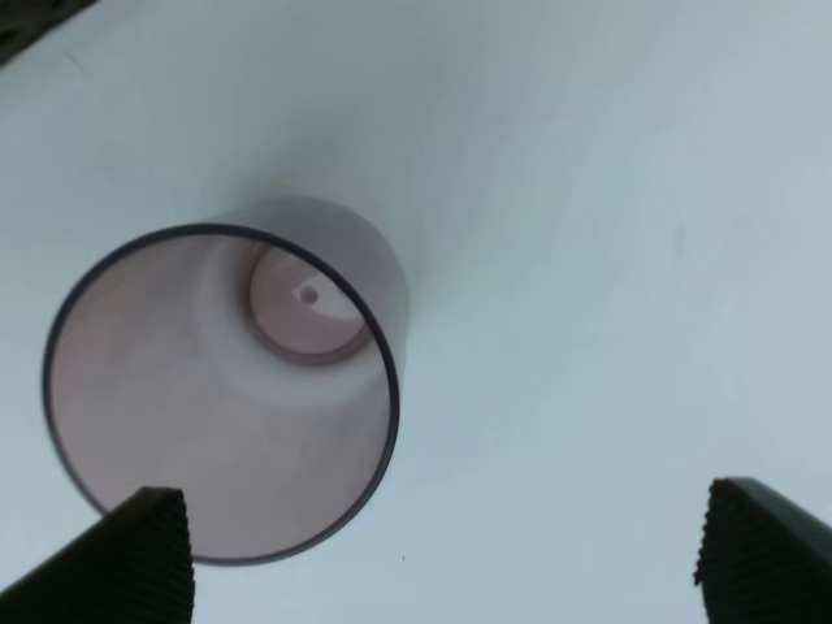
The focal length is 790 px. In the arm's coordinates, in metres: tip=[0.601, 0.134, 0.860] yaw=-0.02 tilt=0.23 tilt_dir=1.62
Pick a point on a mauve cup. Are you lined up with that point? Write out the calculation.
Mauve cup: at (224, 363)
Where the gripper would land: (439, 356)
Offset right in the image ≈ -0.060 m
Offset up in the image ≈ 0.000 m
Image right, in the arm's axes = (cos(yaw), sin(yaw)) = (cos(-0.02), sin(-0.02)) = (1.000, -0.020)
Image up, in the arm's axes = (-sin(yaw), cos(yaw)) = (0.020, 1.000)
Move = offset right × image right + offset up × image up = -0.060 × (1.000, -0.020) + 0.000 × (0.020, 1.000) = (-0.060, 0.001) m
Target = tip + move = (0.601, 0.134) + (-0.060, 0.001) = (0.541, 0.135) m
Length of the move = √((-0.060)² + 0.001²) = 0.060 m
Lined up (within 0.02 m)? 0.060 ≥ 0.02, so no
